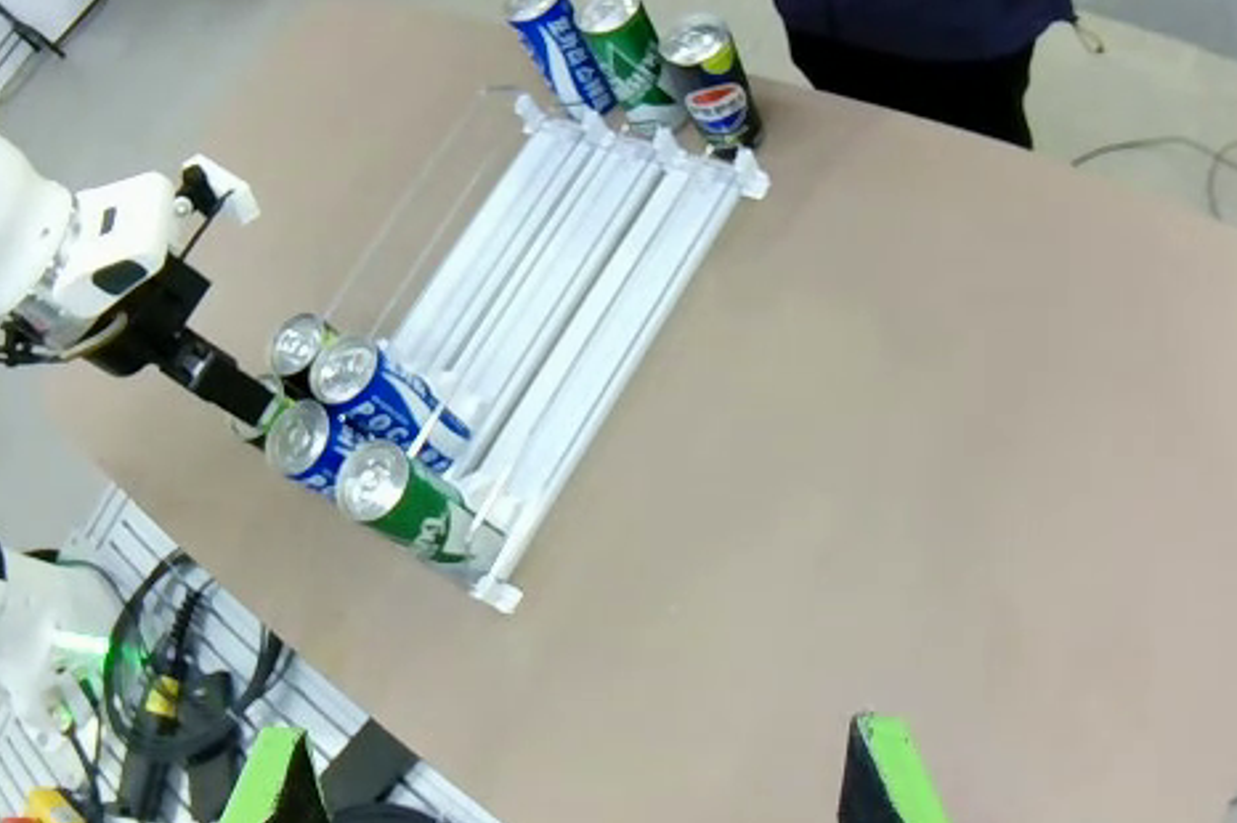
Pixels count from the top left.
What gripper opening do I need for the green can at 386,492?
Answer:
The green can at 386,492: about 48 mm.
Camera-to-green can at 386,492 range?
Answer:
Roughly 559 mm.
